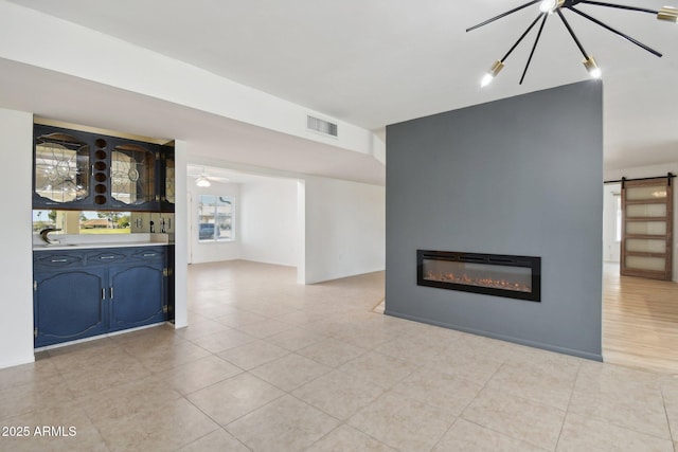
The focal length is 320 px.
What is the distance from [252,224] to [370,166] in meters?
6.29

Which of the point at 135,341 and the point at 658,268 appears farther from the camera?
the point at 658,268

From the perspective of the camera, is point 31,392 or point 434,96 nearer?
point 31,392

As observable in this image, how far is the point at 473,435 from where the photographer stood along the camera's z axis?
2.11m

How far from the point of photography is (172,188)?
430 cm

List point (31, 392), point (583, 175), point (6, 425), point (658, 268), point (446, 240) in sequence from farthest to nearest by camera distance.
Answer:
point (658, 268), point (446, 240), point (583, 175), point (31, 392), point (6, 425)

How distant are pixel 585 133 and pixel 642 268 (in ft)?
22.3

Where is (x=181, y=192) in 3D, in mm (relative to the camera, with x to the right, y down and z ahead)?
(-2092, -451, 4297)

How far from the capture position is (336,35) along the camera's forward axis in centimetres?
245

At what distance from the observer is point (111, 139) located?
3965 mm

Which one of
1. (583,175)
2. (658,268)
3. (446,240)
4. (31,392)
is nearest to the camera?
(31,392)

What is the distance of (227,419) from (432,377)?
1.73m

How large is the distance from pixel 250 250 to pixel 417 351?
28.9ft

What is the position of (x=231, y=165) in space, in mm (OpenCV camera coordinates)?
(-1874, -1053, 5633)

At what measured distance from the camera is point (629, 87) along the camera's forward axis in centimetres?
343

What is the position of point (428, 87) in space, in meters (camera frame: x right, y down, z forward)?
(0.94, -1.45, 3.38)

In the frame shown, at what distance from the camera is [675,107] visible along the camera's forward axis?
4.00 m

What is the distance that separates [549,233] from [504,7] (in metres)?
2.34

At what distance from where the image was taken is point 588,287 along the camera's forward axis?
3256 millimetres

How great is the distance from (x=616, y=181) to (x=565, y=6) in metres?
8.56

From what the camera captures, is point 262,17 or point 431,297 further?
point 431,297

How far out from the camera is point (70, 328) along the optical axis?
11.7 feet

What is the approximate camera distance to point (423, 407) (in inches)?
95.4
